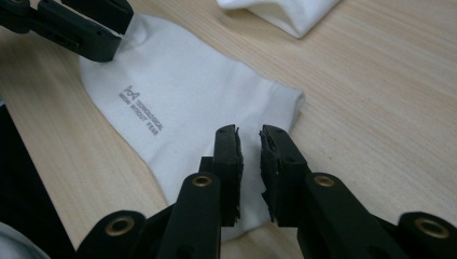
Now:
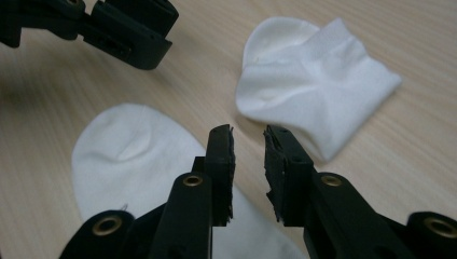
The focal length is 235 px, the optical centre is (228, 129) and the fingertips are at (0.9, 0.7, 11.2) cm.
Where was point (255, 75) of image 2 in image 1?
out of view
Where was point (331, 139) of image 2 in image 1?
[304, 12]
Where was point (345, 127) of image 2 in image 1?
[317, 1]
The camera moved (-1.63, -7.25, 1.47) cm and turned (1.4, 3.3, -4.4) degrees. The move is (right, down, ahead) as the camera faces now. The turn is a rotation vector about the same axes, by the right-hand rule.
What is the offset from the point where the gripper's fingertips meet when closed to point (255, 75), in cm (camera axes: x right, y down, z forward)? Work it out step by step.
In image 1: out of view, so can't triangulate
Depth by eye ~ 14.9 cm
Right of the camera = (x - centre x) * depth / focal length = (255 - 228) * 14.9 / 235 = 1.7 cm
Down from the camera = (y - centre y) * depth / focal length = (75 - 129) * 14.9 / 235 = -3.4 cm
From the fingertips = (right, down, depth) - fingertips = (1.7, -3.4, 14.9) - (0.9, 0.7, 11.2) = (0.8, -4.1, 3.7) cm
Between the fingers? no
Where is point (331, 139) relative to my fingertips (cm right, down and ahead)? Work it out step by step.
In image 1: (304, 12)
Lens distortion: small
Without the rotation = (304, 12) rotated by (-1.4, -3.3, 4.4) degrees = (297, 27)
Parallax in y = 27 - 139 = -112 px
Pixels from centre = 27 - 129 = -102 px
Depth = (focal length * move down - pixels from centre * move ahead) / parallax = (235 * (-7.25) - (-102) * 1.47) / (-112) = (-1703.75 - (-149.94)) / (-112) = -1553.81 / (-112) = 13.9 cm
Right of the camera = (x - centre x) * depth / focal length = (331 - 228) * 13.9 / 235 = 6.1 cm
Down from the camera = (y - centre y) * depth / focal length = (139 - 129) * 13.9 / 235 = 0.6 cm
From the fingertips = (right, down, depth) - fingertips = (6.1, 0.6, 13.9) - (0.9, 0.7, 11.2) = (5.2, -0.1, 2.7) cm
Between the fingers? no
